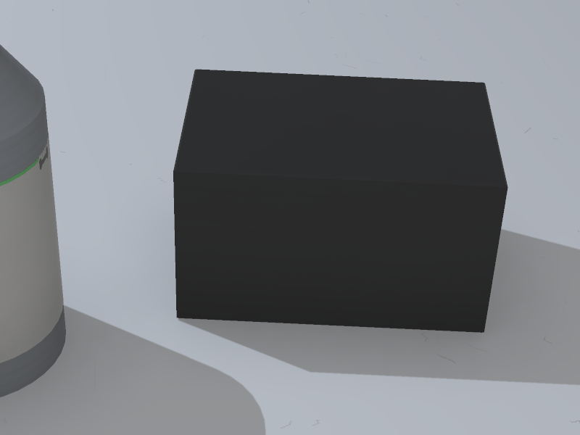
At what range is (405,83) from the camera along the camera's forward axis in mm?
473

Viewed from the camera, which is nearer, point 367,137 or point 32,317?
point 32,317

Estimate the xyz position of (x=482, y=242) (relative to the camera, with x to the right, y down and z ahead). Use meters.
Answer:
(0.069, 0.009, 0.427)

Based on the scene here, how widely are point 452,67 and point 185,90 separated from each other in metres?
0.14

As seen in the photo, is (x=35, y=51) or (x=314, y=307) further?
(x=35, y=51)

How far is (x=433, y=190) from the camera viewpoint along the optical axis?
1.364ft

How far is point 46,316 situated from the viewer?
1.359 feet

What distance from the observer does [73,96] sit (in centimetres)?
59.2

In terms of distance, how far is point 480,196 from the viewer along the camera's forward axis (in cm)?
41.7

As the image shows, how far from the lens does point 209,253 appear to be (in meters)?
0.43

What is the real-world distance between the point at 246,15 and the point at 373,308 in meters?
0.28

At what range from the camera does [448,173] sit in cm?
41.9

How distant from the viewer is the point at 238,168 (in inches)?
16.40

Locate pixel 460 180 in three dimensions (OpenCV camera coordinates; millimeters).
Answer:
(59, -13, 415)

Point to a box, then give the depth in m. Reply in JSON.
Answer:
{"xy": [337, 201], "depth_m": 0.420}

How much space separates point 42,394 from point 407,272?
0.14 m

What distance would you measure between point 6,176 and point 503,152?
0.27 metres

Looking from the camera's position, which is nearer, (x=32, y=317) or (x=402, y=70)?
(x=32, y=317)
